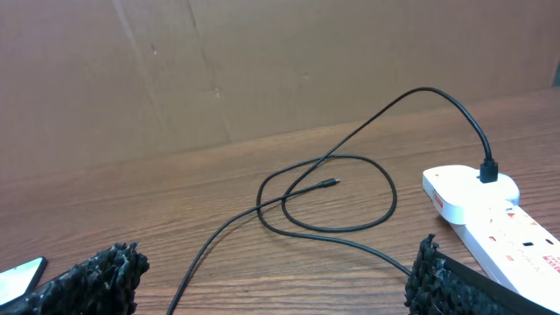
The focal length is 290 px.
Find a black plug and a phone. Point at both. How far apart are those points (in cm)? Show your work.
Black plug: pixel (488, 166), depth ~ 26.8 cm
Phone: pixel (20, 278), depth ~ 37.1 cm
Offset across the image ~ 56.0 cm
Depth offset = 37.1 - 26.8 = 10.3 cm
Distance = sqrt(offset across the image**2 + depth offset**2) = sqrt(56.0**2 + 10.3**2) = 56.9 cm
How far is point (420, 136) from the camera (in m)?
0.492
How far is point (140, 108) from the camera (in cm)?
62.8
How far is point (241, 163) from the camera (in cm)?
54.7
